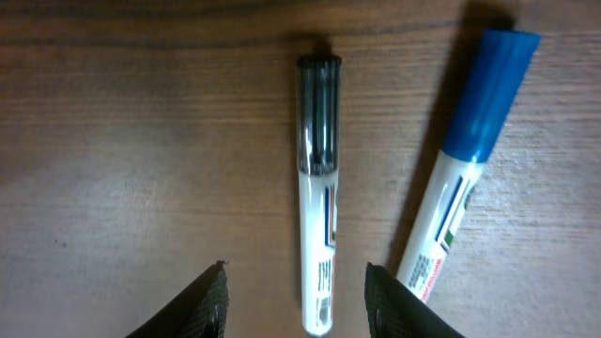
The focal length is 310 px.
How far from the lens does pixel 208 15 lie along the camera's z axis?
0.334 ft

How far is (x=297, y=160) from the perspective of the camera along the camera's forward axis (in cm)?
12.3

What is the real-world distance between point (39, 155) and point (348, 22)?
0.15 metres

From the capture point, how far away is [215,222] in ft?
0.48

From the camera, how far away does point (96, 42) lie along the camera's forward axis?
0.11 metres

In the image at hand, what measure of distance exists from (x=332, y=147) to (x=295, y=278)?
8.4 cm

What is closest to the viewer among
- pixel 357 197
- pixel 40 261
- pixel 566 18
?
pixel 566 18

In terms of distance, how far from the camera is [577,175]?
0.364ft

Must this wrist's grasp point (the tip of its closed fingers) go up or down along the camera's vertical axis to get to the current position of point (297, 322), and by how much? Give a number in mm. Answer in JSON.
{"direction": "down", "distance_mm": 54}

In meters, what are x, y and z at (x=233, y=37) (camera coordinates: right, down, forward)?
(-0.022, -0.045, 0.104)

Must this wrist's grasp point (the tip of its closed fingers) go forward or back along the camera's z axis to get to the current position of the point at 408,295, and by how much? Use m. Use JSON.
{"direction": "back", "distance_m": 0.023}

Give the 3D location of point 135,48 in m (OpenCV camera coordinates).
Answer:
(-0.059, -0.044, 0.110)

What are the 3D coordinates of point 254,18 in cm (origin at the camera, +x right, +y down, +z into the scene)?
(-1.4, -5.0, 10.0)

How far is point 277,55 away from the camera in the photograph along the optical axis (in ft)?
0.34

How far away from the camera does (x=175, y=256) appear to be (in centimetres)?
16.2

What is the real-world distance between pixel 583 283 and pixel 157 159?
196mm

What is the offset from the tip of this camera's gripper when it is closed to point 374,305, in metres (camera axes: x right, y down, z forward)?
(0.021, 0.003, -0.011)

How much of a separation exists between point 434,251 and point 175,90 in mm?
118

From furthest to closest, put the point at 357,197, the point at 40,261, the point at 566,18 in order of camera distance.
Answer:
1. the point at 40,261
2. the point at 357,197
3. the point at 566,18

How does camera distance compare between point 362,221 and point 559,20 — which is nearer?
point 559,20

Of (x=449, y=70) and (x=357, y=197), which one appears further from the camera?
(x=357, y=197)

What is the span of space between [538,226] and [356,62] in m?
0.10

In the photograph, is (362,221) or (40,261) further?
(40,261)

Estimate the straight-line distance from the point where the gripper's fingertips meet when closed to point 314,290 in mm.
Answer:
51

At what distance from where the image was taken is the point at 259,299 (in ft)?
0.56

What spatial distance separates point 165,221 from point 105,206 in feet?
0.10

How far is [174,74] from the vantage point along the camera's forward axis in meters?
0.11
